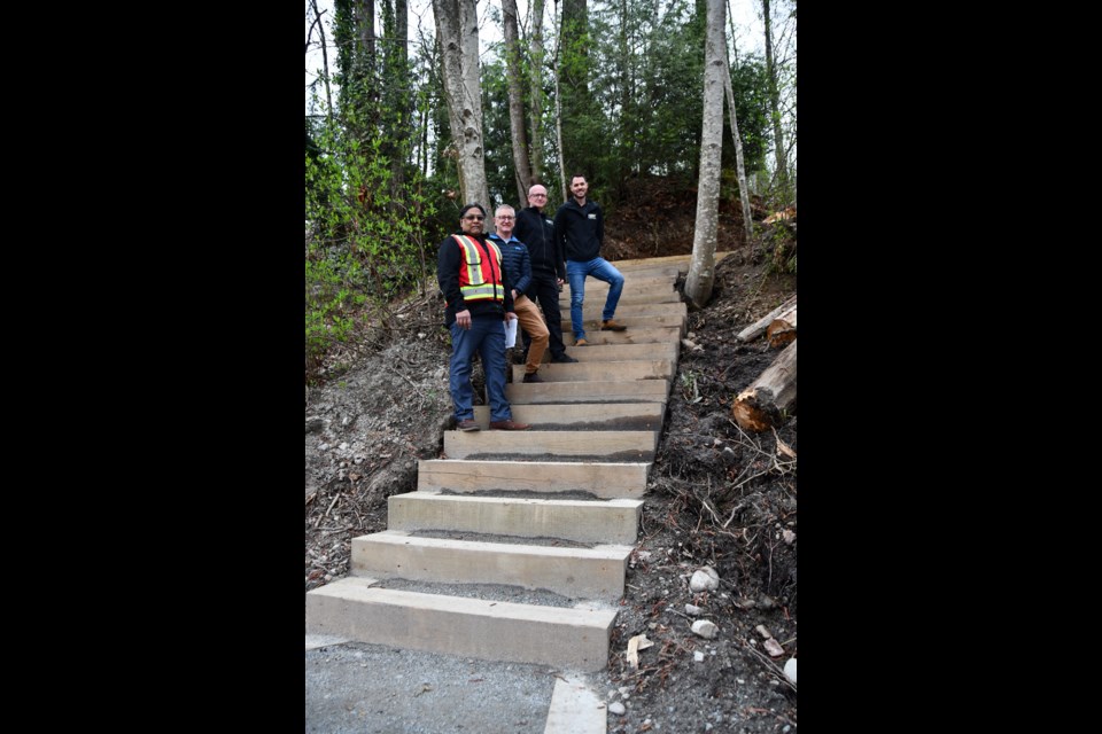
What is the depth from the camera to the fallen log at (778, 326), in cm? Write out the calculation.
Opposite edges: (794, 304), (771, 347)
Actual size across the line of sight: about 44.6 cm
Apparent size = sqrt((794 - 771)^2 + (347 - 304)^2) = 49 px
Focal length: about 610 px
Depth = focal length * actual size / apparent size = 610 * 44.6 / 49 = 555.2 cm
